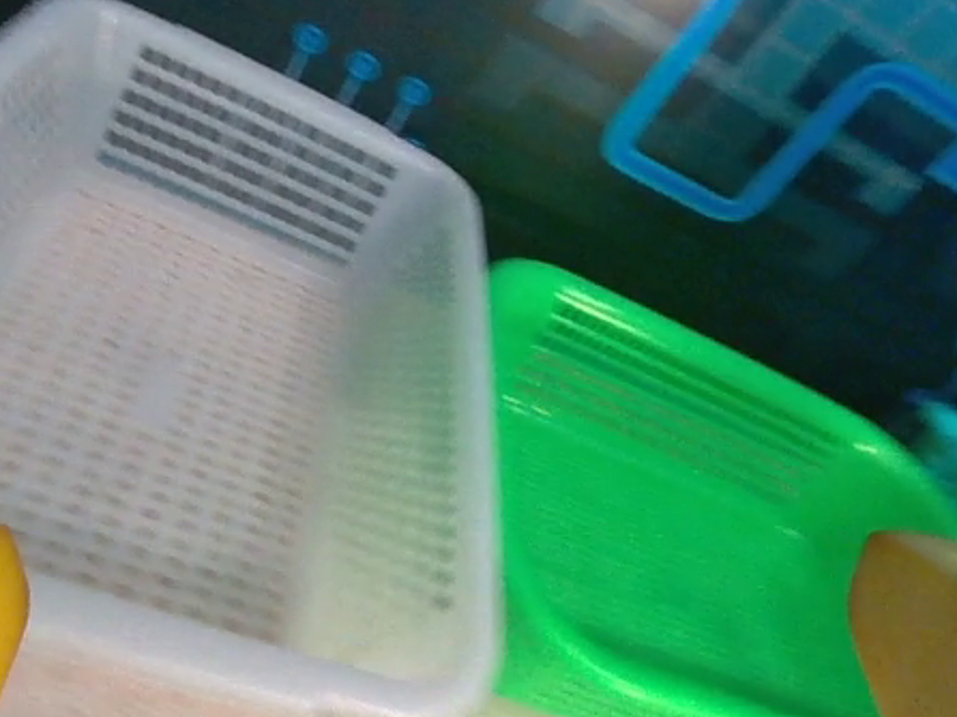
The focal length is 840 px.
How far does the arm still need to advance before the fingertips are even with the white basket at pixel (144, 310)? Around 31.9cm to go.
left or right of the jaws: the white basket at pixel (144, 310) Confirmed: left.
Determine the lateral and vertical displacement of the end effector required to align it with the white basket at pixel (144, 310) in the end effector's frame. Go 15.6cm left and 15.1cm down.
